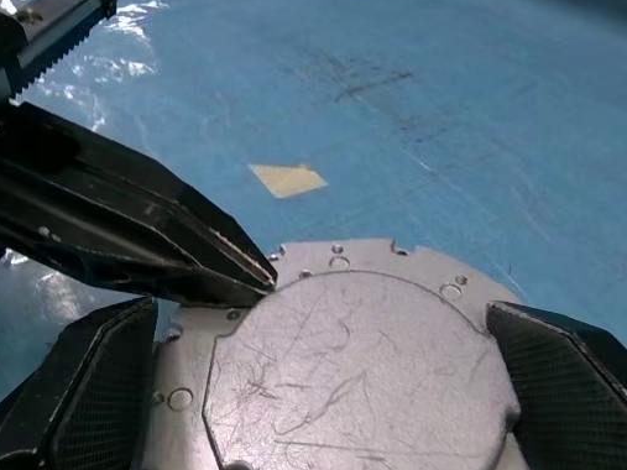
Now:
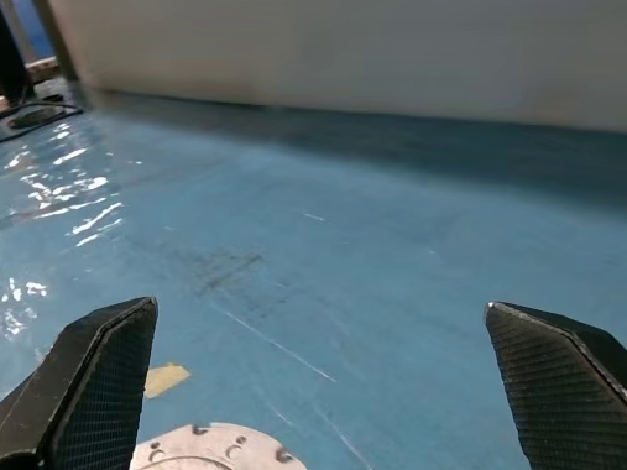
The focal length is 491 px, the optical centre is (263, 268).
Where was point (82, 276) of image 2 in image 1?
[186, 49]
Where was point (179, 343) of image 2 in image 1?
[312, 146]
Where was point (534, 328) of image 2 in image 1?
on the gripper
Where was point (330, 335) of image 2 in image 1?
[509, 182]
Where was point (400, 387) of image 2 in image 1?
[604, 261]
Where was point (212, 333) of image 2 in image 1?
[353, 145]
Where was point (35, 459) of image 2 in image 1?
on the gripper
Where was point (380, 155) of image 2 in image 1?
out of view
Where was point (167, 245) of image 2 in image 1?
[292, 37]
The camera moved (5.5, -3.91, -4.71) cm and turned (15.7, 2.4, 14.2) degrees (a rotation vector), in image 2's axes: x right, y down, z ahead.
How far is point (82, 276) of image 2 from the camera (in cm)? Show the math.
Same point in image 1: (186, 49)
Lens distortion: small
Corrected for the turn = (186, 49) rotated by (-15.7, -2.4, -14.2) degrees = (139, 219)
Parallax in x = 139 - 82 = 57 px
Pixels from centre = 139 - 263 = -124 px
Depth = (focal length * move right - pixels from centre * move ahead) / parallax = (491 * 5.5 - (-124) * (-4.71)) / 57 = (2700.5 - 584.04) / 57 = 2116.46 / 57 = 37.1 cm
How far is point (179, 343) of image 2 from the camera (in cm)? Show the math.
Same point in image 1: (312, 146)
Lens distortion: small
Corrected for the turn = (312, 146) rotated by (-15.7, -2.4, -14.2) degrees = (276, 276)
Parallax in x = 276 - 179 = 97 px
Pixels from centre = 276 - 263 = 13 px
Depth = (focal length * move right - pixels from centre * move ahead) / parallax = (491 * 5.5 - 13 * (-4.71)) / 97 = (2700.5 - (-61.23)) / 97 = 2761.73 / 97 = 28.5 cm
